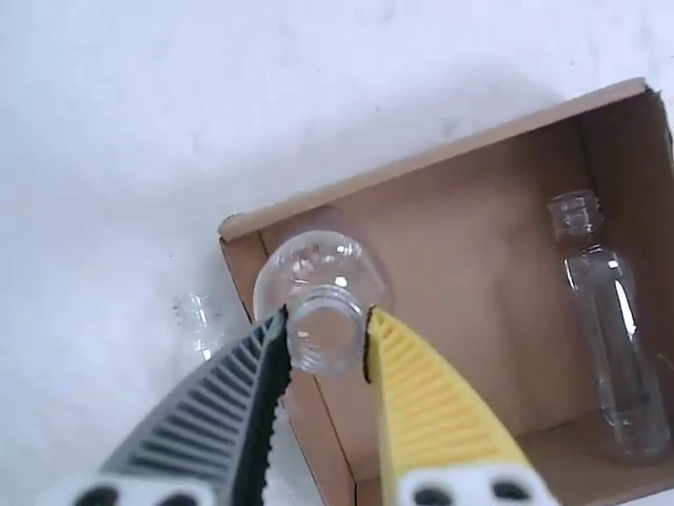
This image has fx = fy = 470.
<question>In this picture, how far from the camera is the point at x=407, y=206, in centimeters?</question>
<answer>It's about 20cm away.</answer>
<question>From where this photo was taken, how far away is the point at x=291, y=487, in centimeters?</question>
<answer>23cm.</answer>
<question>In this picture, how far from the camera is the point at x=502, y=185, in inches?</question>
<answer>Roughly 8in.</answer>
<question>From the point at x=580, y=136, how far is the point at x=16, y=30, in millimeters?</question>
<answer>Approximately 236mm.</answer>
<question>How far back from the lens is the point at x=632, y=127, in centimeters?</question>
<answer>Around 17cm.</answer>
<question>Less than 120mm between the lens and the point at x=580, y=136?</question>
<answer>No</answer>
